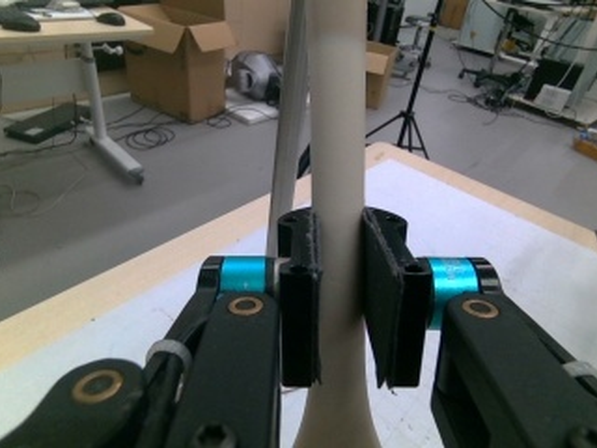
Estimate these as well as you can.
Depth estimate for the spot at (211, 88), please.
Approx. 238.7 centimetres
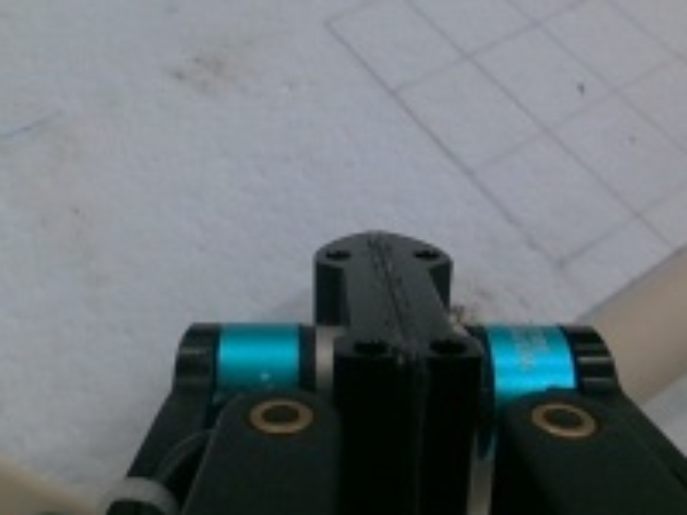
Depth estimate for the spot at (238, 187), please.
Approx. 13.3 centimetres
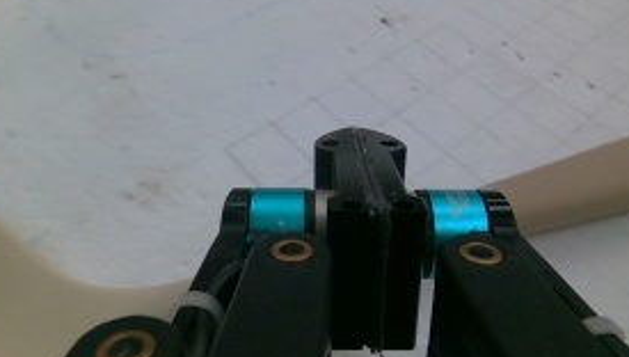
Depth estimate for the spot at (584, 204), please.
Approx. 15.0 centimetres
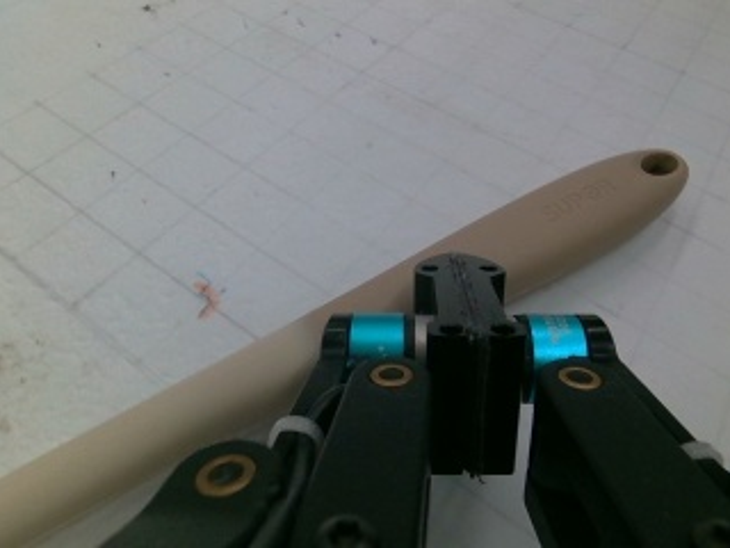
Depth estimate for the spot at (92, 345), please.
Approx. 12.1 centimetres
